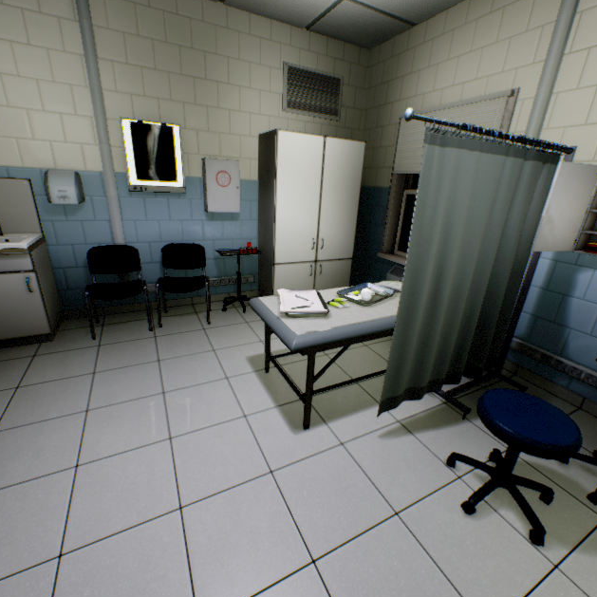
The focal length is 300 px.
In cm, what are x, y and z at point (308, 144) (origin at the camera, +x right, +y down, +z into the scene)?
(12, -176, 348)

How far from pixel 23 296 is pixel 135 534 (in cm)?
246

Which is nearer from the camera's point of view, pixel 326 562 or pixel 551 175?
pixel 326 562

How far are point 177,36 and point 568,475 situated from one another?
16.0 ft

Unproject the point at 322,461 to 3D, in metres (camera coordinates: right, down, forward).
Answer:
(0.15, 1.00, 1.86)

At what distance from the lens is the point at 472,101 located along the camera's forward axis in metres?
2.88

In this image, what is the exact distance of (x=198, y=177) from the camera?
3.62 m

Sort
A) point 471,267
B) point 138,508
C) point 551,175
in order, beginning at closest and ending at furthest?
point 138,508 → point 471,267 → point 551,175

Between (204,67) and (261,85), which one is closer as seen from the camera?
(204,67)

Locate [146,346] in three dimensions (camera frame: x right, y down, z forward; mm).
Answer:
(-1507, 480, 3013)

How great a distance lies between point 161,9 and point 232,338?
10.9 ft

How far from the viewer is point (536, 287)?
8.68 ft

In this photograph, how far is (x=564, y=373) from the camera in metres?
2.50

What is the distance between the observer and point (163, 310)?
12.6 feet

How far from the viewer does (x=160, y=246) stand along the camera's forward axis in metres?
3.68

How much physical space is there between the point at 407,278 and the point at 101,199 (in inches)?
129

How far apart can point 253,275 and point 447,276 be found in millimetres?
2908

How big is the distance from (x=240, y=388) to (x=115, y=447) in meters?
0.91

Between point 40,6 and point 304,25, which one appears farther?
point 304,25

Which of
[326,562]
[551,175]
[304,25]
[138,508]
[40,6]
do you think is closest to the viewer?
[326,562]

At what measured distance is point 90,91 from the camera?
2.90 m

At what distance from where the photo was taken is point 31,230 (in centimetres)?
307

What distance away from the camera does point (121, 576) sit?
128 cm
